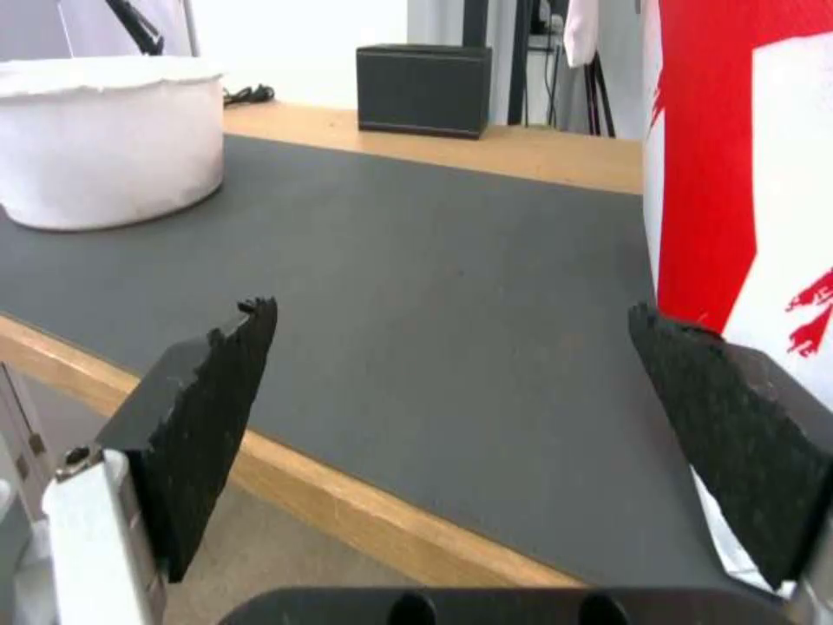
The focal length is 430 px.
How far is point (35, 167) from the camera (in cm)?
34.3
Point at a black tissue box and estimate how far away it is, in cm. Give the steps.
Pixel: (421, 89)
Endpoints: (357, 87), (488, 93)
Size in pixels = sqrt((488 - 357)**2 + (93 - 87)**2) = 131 px
Physical size ~ 20.8 cm
Distance = focal length * physical size / size in pixels = 430 * 20.8 / 131 = 68.3 cm
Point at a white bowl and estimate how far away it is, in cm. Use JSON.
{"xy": [111, 140], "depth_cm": 34.6}
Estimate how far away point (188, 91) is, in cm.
37.6
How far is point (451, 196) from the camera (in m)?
0.470
